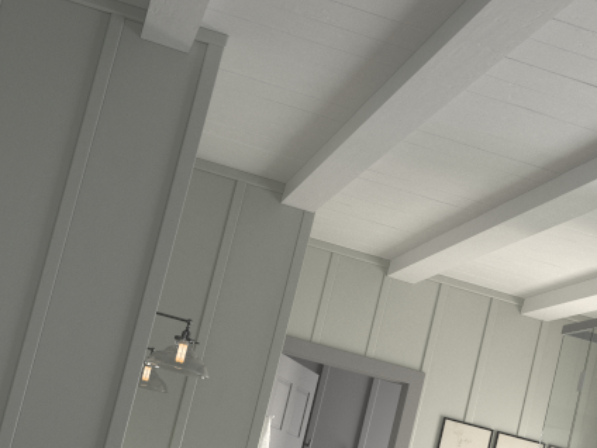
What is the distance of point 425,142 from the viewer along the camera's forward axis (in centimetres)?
496

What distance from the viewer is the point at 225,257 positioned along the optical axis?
602 cm

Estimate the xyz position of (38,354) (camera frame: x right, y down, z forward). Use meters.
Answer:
(-0.85, 0.43, 4.05)

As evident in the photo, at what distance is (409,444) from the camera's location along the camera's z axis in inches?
279

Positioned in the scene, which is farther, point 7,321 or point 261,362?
point 261,362

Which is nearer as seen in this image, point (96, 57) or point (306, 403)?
point (96, 57)

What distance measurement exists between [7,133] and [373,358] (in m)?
3.48

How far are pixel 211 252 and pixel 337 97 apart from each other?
61.2 inches

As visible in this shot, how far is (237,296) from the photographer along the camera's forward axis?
6013 millimetres

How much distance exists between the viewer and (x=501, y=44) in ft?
11.8

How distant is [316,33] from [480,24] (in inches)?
30.4

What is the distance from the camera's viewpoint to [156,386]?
551cm

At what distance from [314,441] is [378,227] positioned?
2302 mm

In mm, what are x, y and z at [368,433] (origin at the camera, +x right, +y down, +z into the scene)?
(477, 1428, 8413)

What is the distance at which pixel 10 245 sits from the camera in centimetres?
410

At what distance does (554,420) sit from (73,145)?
2.52 metres

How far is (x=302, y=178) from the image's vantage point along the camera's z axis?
223 inches

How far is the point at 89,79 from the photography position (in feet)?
13.9

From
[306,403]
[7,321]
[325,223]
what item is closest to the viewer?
[7,321]

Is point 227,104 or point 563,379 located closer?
point 227,104

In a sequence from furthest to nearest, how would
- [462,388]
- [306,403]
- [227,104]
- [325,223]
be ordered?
1. [306,403]
2. [462,388]
3. [325,223]
4. [227,104]

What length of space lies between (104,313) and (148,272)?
0.66 feet

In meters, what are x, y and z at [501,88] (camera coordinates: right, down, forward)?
(0.68, -0.44, 4.20)
